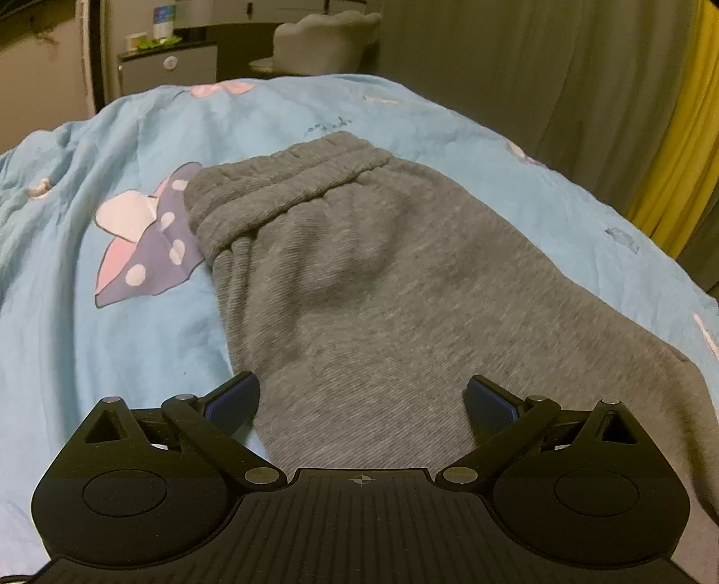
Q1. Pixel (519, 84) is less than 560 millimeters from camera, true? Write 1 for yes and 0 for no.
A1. 0

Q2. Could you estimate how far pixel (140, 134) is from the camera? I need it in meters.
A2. 0.275 meters

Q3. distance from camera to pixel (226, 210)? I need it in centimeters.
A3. 15.9 centimeters

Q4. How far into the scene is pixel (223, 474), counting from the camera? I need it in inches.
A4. 2.4 inches

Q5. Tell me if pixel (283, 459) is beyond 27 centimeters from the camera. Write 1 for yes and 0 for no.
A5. 0

